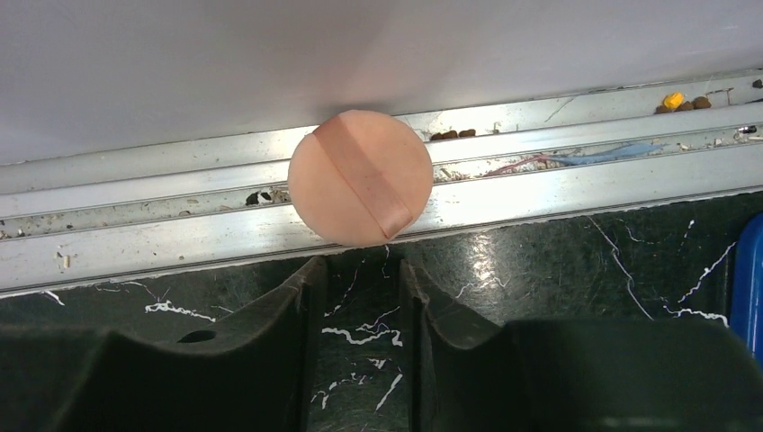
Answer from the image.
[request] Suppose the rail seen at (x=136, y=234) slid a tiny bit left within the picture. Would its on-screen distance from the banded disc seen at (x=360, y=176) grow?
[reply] yes
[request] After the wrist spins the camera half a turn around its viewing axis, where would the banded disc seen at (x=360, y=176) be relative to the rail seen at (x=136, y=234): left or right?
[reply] left
